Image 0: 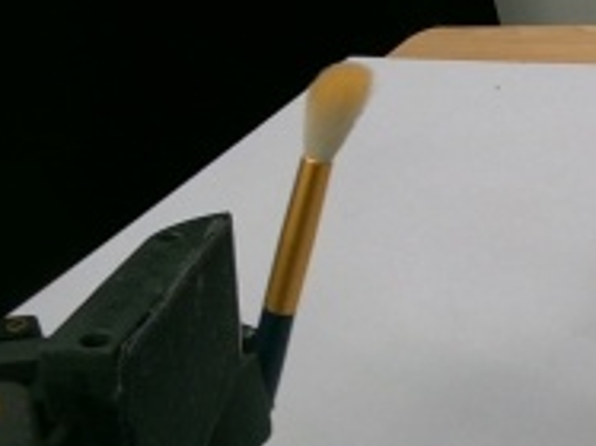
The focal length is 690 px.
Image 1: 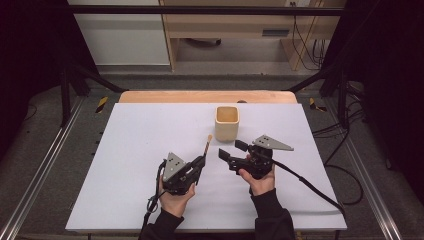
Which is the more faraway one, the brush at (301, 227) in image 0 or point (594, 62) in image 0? Point (594, 62) in image 0.
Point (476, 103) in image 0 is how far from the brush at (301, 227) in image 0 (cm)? Around 36.4 centimetres.
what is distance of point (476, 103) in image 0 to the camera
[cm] I'd estimate 47.6 centimetres.
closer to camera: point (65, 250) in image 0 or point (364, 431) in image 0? Point (364, 431) in image 0 is nearer the lens.
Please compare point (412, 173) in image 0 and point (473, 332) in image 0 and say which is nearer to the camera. Should be point (473, 332) in image 0.
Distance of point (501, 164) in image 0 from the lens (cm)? Somewhere near 40.2 centimetres.
